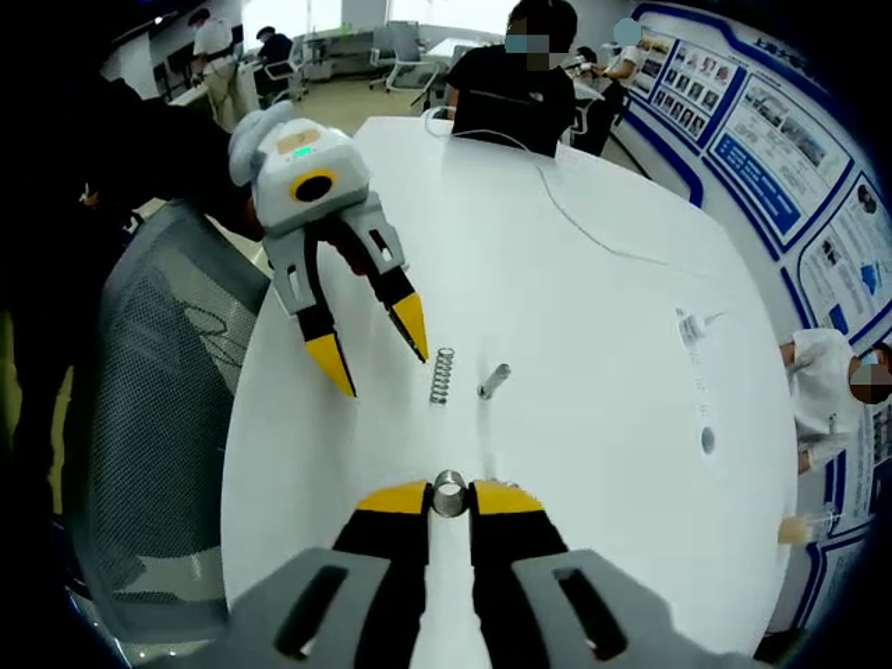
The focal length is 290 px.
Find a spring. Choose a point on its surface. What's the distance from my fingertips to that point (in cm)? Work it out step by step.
Where the fingertips would meet: at (459, 479), depth ≈ 12.5 cm
Spring: at (448, 354), depth ≈ 28.3 cm
Forward = object depth - fingertip depth = 28.3 - 12.5 = 15.8 cm
Right of the fingertips ≈ -0.7 cm
Down from the fingertips ≈ -5.2 cm
Straight-line distance = sqrt(forward^2 + right^2 + down^2) = sqrt(15.8^2 + (-0.7)^2 + (-5.2)^2) = 16.6 cm
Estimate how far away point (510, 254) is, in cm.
36.0
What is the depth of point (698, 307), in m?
0.39
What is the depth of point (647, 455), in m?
0.27
